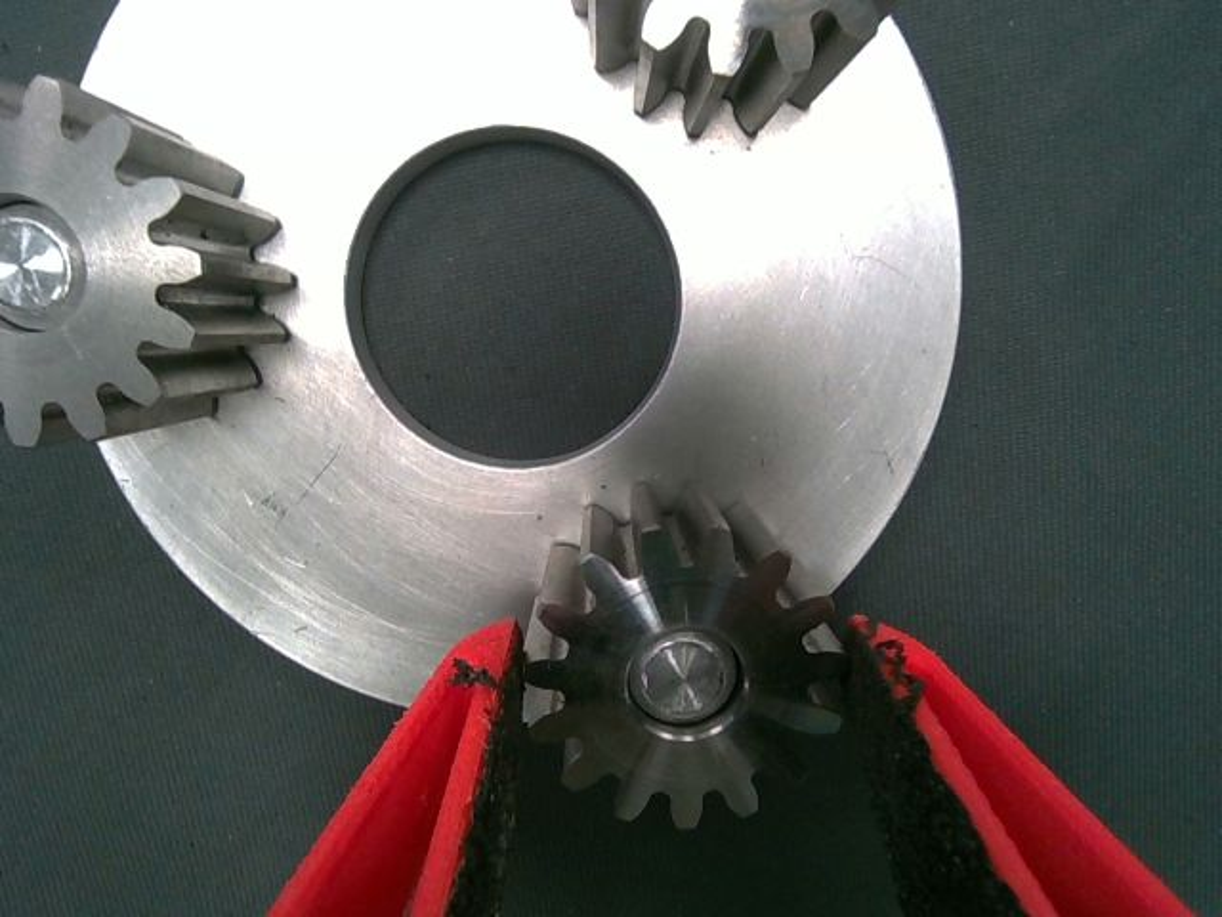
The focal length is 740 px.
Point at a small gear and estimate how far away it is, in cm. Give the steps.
Position in the image: (134, 285)
Opposite edges: (147, 123), (147, 426)
Size in the image = 426 - 123 = 303 px
Actual size ≈ 3.6 cm
Distance = focal length × actual size / size in the image = 740 × 3.6 / 303 = 8.8 cm
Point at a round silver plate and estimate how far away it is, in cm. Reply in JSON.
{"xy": [358, 543], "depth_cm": 11.6}
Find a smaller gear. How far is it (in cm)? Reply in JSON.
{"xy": [760, 56], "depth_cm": 8.7}
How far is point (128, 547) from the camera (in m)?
0.123
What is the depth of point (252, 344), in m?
0.101
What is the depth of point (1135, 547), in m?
0.127
